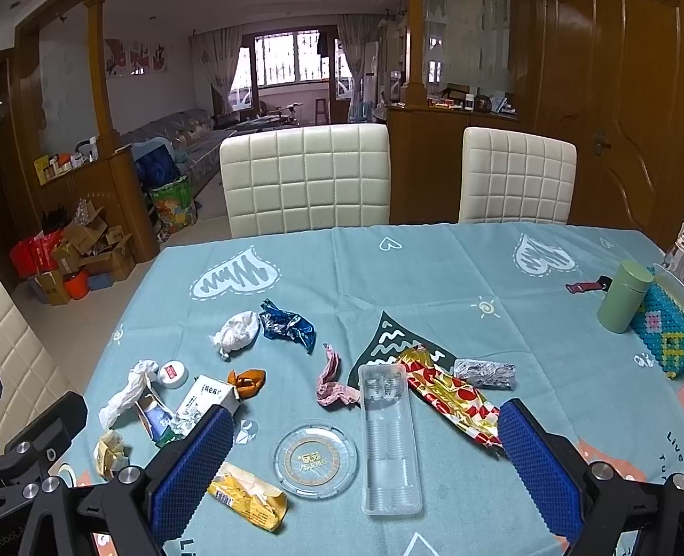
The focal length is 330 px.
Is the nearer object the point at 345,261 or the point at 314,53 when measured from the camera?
the point at 345,261

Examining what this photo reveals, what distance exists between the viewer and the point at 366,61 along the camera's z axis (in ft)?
15.626

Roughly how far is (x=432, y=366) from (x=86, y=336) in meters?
2.099

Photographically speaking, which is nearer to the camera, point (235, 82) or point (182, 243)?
point (182, 243)

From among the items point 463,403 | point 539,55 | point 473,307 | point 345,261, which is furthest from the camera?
point 539,55

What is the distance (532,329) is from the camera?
0.422 meters

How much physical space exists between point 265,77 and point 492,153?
18.961 ft

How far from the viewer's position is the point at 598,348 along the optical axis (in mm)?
378

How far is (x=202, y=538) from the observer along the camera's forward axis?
21.8cm

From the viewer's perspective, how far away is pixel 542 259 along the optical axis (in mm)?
573

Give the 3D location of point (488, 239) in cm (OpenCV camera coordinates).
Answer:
(30.6, -8.7, 64.0)

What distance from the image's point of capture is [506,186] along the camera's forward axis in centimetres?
79.6

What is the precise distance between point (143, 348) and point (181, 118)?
497.4 cm

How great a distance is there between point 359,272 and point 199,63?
240.71 inches

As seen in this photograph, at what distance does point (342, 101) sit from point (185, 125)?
2.794 meters

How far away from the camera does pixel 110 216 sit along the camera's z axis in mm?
1916

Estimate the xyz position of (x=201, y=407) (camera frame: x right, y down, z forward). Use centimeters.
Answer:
(-15.3, 13.4, 30.8)

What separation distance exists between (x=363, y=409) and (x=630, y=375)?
1.313 ft

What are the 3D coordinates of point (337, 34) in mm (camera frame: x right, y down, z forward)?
(-165, -4342, 4668)

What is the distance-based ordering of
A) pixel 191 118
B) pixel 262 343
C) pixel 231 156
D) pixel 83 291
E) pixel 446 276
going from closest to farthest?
pixel 262 343, pixel 446 276, pixel 231 156, pixel 83 291, pixel 191 118

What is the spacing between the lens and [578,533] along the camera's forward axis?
1.70 inches

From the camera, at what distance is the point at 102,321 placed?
166.2 centimetres

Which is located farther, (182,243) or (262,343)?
(182,243)
